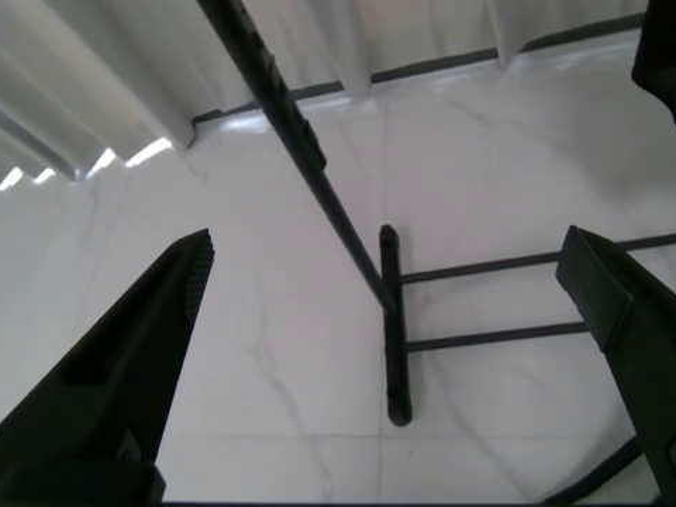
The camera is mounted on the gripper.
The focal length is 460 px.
Prompt: Is point (245,38) less than 70 cm away from where the picture was taken? True or false?
Response: true

Prompt: Is point (199,66) less than 89 cm away from where the picture was taken? True or false?
Response: false

Prompt: Is point (417,40) less than 60 cm away from where the picture was taken? True or false?
Response: false

Prompt: Is point (226,138) less than 70 cm away from where the picture was taken? True or false?
Response: false

Prompt: Is point (262,96) less than 20 cm away from where the picture was taken? True or false?
Response: false

Prompt: Is point (144,51) less than 60 cm away from where the picture was taken? True or false?
Response: false

Prompt: Camera distance of point (426,183), in cm? Just the number.
Response: 103.9

